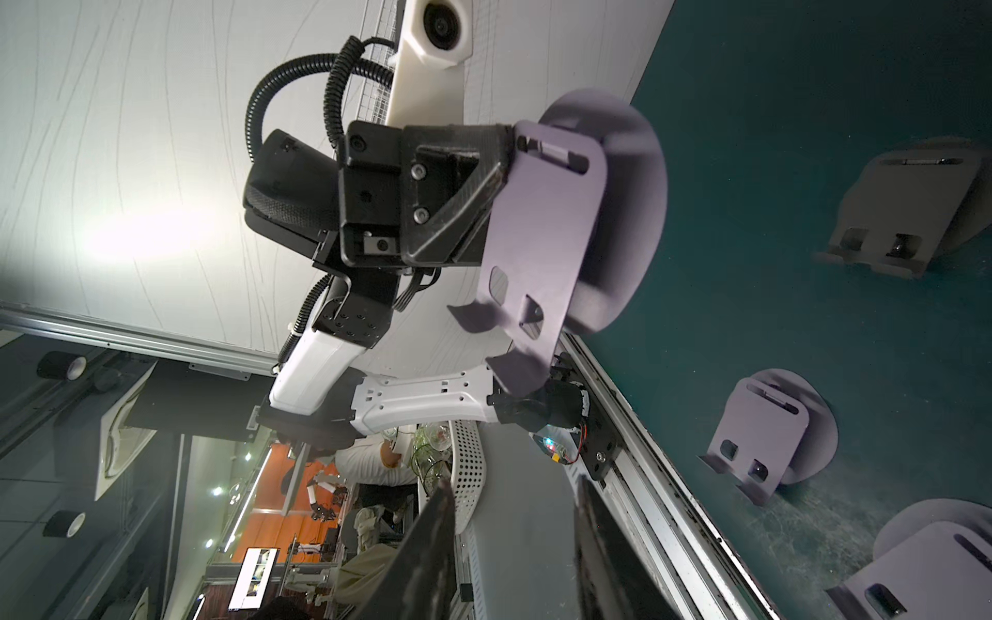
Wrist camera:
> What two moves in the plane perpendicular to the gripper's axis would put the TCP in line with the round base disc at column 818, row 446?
The sideways and vertical offset from the gripper's axis to the round base disc at column 818, row 446 is 23.1 cm right and 12.4 cm down.
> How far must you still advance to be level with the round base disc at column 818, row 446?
Estimated 13.2 cm.
